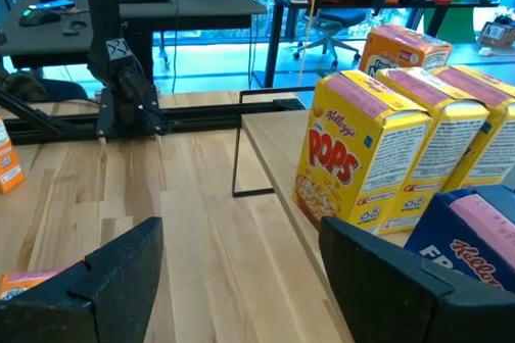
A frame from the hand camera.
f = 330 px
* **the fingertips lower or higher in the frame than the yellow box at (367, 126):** lower
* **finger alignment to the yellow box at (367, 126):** right by 8.7 centimetres, up by 1.0 centimetres
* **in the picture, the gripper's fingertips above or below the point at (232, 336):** above
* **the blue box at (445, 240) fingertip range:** 10.0 centimetres
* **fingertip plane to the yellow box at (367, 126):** 11.2 centimetres
